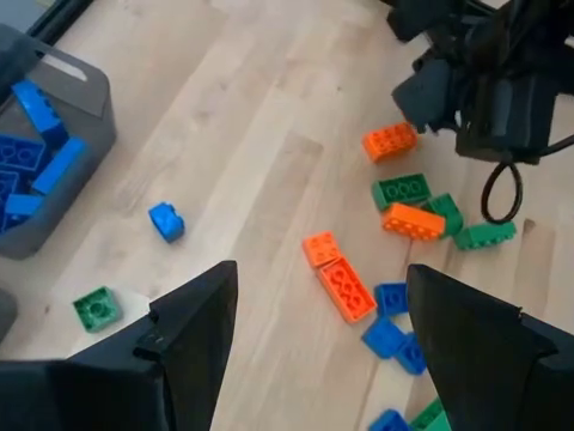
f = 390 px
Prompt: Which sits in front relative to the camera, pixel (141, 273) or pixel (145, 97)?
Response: Pixel (141, 273).

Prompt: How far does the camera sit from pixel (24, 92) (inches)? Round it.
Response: About 15 in.

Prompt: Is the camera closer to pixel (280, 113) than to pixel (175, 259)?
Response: no

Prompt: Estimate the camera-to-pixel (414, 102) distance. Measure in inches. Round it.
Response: Depth: 15 in.

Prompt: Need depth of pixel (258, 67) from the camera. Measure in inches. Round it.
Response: About 20 in.

